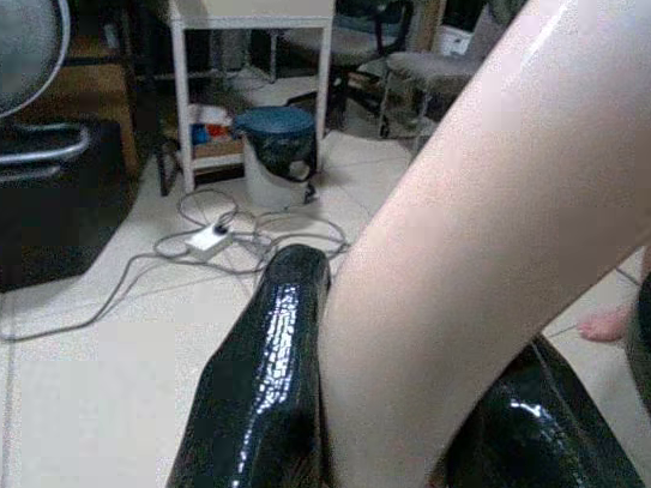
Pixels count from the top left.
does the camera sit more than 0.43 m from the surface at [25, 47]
yes

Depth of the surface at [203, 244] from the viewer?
approximately 1.256 m

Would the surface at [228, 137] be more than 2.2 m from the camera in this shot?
no

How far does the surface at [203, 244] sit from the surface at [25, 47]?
approximately 0.572 m

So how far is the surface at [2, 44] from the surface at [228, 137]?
approximately 0.680 m

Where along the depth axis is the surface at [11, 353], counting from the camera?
approximately 0.966 m

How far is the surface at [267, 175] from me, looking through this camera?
approximately 1.378 m

